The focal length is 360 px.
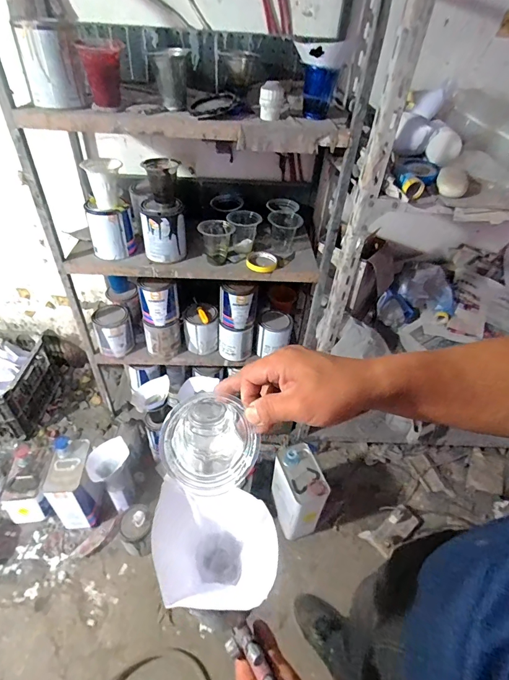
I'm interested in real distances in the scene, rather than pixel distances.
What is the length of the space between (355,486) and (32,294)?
4.836 feet

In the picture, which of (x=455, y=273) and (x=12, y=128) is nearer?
(x=12, y=128)

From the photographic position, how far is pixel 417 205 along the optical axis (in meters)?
0.745

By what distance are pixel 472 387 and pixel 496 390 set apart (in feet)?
0.072

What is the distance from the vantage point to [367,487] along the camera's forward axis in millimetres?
1437

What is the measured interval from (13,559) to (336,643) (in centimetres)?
97.7

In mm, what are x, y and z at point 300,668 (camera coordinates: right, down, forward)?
(125, 900, 1037)

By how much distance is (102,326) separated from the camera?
1046 millimetres

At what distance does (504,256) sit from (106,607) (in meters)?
1.737

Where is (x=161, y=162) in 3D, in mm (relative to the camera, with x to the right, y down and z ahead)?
(-222, -423, 841)

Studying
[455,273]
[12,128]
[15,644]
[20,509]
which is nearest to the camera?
[12,128]

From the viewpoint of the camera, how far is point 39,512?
3.930 ft

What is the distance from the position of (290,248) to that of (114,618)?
3.845 feet

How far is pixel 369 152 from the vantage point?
682mm

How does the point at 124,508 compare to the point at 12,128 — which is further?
the point at 124,508

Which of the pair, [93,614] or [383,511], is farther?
[383,511]

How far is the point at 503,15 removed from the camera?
0.858m

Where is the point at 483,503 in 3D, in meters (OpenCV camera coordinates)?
(0.851, 0.606, 1.397)

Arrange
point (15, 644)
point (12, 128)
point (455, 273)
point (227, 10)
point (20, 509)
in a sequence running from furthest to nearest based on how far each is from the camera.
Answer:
point (455, 273) → point (20, 509) → point (15, 644) → point (227, 10) → point (12, 128)

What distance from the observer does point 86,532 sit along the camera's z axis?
1203 millimetres

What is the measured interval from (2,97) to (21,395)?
1016 millimetres

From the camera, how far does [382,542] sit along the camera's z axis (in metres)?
1.245

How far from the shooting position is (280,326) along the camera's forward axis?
3.693 feet
